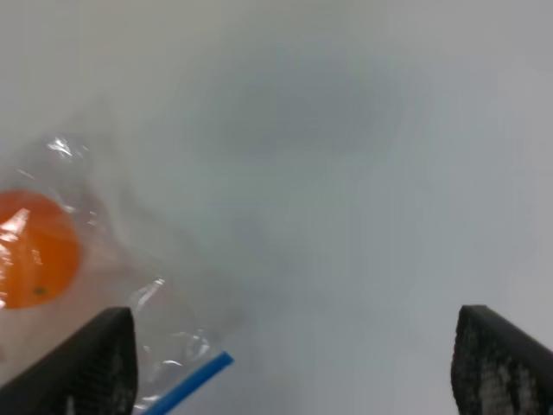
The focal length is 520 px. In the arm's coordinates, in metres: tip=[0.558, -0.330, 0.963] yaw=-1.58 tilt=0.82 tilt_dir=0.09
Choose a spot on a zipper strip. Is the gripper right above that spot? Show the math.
Zipper strip: at (194, 380)
Spot straight below the gripper: (323, 406)
Offset right in the image ~ -0.079 m
Offset up in the image ~ 0.016 m
Image right, in the arm's axes = (cos(yaw), sin(yaw)) = (cos(-1.58), sin(-1.58)) = (-0.009, -1.000)
Image up, in the arm's axes = (-sin(yaw), cos(yaw)) = (1.000, -0.009)
Move = offset right * image right + offset up * image up = -0.079 * (-0.009, -1.000) + 0.016 * (1.000, -0.009) = (0.017, 0.079) m
New position = tip + move = (0.558, -0.330) + (0.017, 0.079) = (0.575, -0.251) m
Distance to move = sqrt(0.017**2 + 0.079**2) = 0.081 m
Lined up (within 0.02 m)? 0.081 >= 0.02, so no
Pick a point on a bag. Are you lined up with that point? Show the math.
Bag: at (122, 277)
Spot straight below the gripper: (323, 406)
Offset right in the image ~ -0.134 m
Offset up in the image ~ 0.086 m
Image right, in the arm's axes = (cos(yaw), sin(yaw)) = (cos(-1.58), sin(-1.58)) = (-0.009, -1.000)
Image up, in the arm's axes = (-sin(yaw), cos(yaw)) = (1.000, -0.009)
Move = offset right * image right + offset up * image up = -0.134 * (-0.009, -1.000) + 0.086 * (1.000, -0.009) = (0.087, 0.133) m
New position = tip + move = (0.558, -0.330) + (0.087, 0.133) = (0.645, -0.197) m
Distance to move = sqrt(0.087**2 + 0.133**2) = 0.159 m
Lined up (within 0.02 m)? 0.159 >= 0.02, so no
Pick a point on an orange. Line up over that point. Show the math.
Orange: at (34, 249)
Spot straight below the gripper: (323, 406)
Offset right in the image ~ -0.178 m
Offset up in the image ~ 0.095 m
Image right, in the arm's axes = (cos(yaw), sin(yaw)) = (cos(-1.58), sin(-1.58)) = (-0.009, -1.000)
Image up, in the arm's axes = (-sin(yaw), cos(yaw)) = (1.000, -0.009)
Move = offset right * image right + offset up * image up = -0.178 * (-0.009, -1.000) + 0.095 * (1.000, -0.009) = (0.097, 0.177) m
New position = tip + move = (0.558, -0.330) + (0.097, 0.177) = (0.655, -0.153) m
Distance to move = sqrt(0.097**2 + 0.177**2) = 0.202 m
Already lined up (within 0.02 m)? 0.202 >= 0.02, so no
